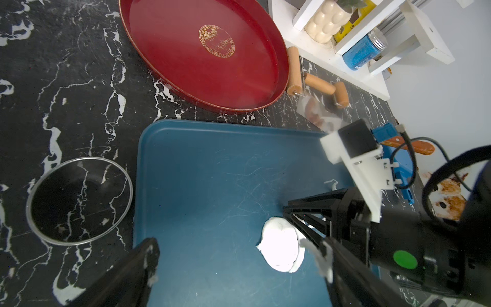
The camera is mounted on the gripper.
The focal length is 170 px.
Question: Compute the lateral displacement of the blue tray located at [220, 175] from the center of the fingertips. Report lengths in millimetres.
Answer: left 27mm

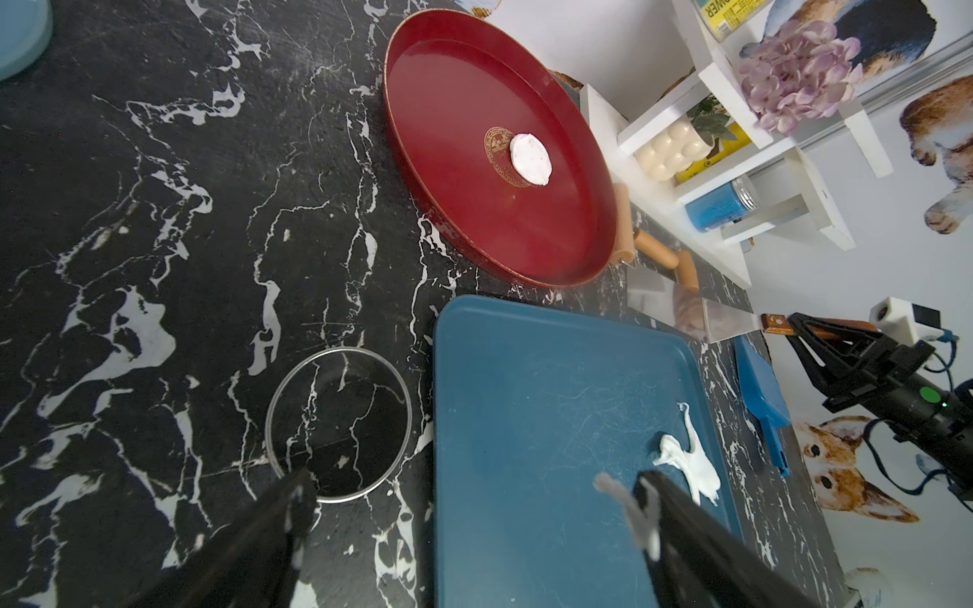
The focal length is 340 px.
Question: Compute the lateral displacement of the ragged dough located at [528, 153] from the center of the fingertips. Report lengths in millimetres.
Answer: right 60mm

